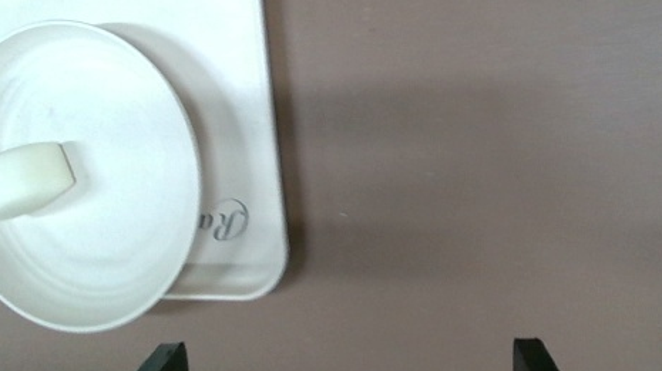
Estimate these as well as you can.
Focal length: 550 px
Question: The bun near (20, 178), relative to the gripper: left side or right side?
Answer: To grasp the bun near (20, 178), the jaws have to slide left.

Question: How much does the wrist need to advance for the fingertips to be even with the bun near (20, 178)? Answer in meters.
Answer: The forward distance from the fingertips along the gripper's axis to the bun near (20, 178) is 0.190 m.

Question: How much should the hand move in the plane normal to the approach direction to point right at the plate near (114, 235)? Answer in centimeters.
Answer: To line the gripper up with the plate near (114, 235) in its own frame, it should move 17.4 cm left and 2.3 cm down.

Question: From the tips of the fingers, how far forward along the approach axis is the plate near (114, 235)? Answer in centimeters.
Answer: The remaining forward travel before the fingers are even with the plate near (114, 235) is 21.1 cm.

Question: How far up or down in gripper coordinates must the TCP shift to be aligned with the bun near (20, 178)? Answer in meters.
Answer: In the gripper's own frame, the vertical correction needed to align with the bun near (20, 178) is 0.020 m up.

